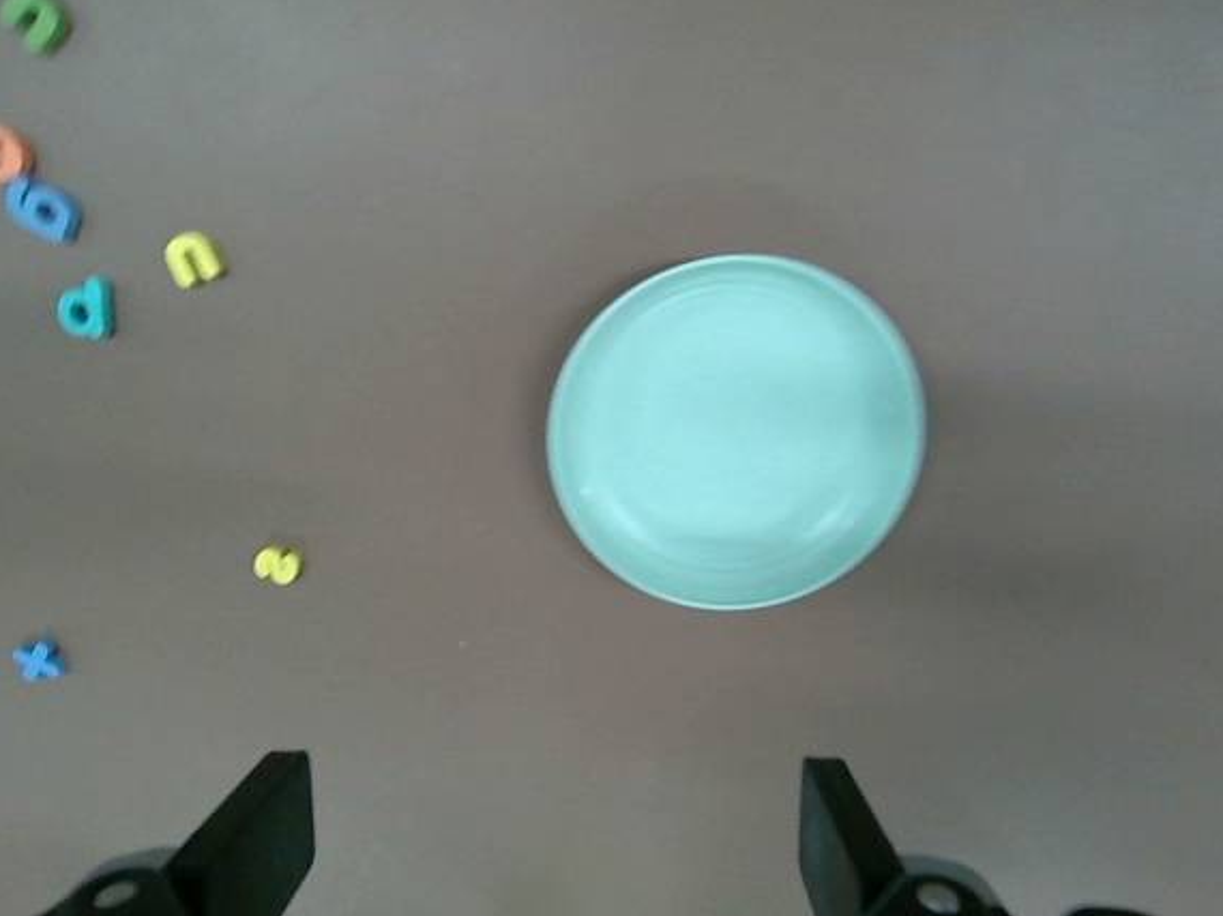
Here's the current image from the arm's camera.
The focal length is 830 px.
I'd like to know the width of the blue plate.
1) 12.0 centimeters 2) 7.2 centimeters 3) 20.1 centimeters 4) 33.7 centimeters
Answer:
3)
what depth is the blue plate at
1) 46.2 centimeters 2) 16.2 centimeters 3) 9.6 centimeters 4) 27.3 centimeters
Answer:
1)
